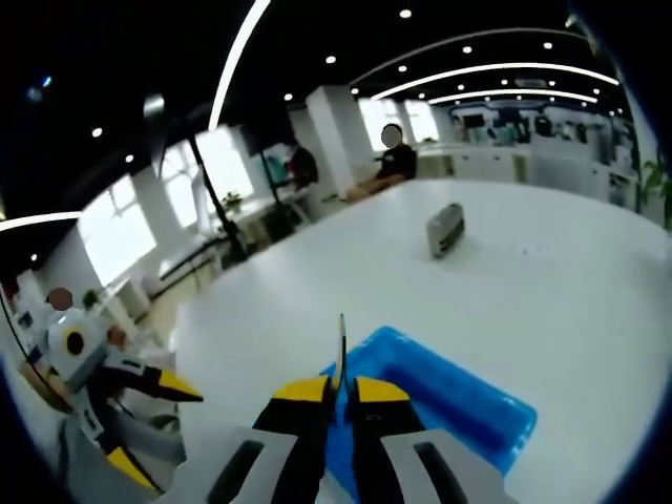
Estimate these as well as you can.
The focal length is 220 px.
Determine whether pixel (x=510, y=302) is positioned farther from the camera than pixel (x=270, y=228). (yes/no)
no

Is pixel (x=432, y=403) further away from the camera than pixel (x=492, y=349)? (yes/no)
no

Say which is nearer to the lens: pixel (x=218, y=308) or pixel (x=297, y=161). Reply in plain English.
Pixel (x=218, y=308), by the look of it.

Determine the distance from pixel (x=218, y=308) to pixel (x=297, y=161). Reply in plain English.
Approximately 214cm.

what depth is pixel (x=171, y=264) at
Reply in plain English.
That's 61cm.

